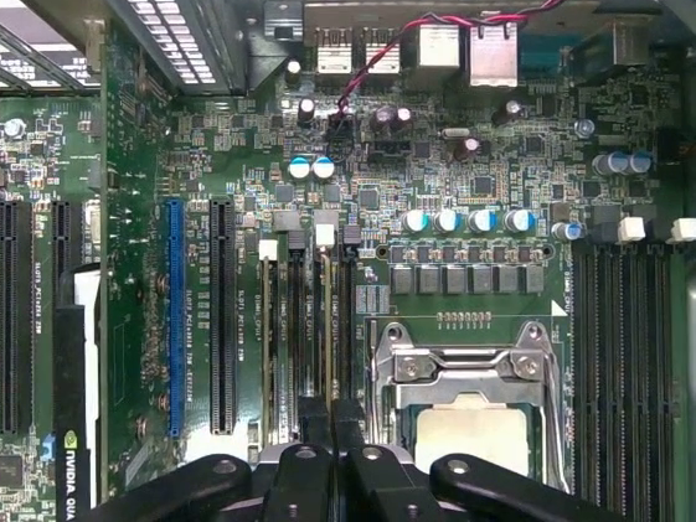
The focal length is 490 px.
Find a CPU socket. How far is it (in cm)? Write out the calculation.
Position in the image: (468, 423)
Edges: (369, 406), (561, 406)
Size in the image = 561 - 369 = 192 px
True size ~ 7.5 cm
Distance from the camera = focal length * true size / size in the image = 490 * 7.5 / 192 = 19.1 cm
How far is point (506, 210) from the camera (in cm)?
19.7
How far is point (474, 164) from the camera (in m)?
0.20
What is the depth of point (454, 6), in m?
0.17
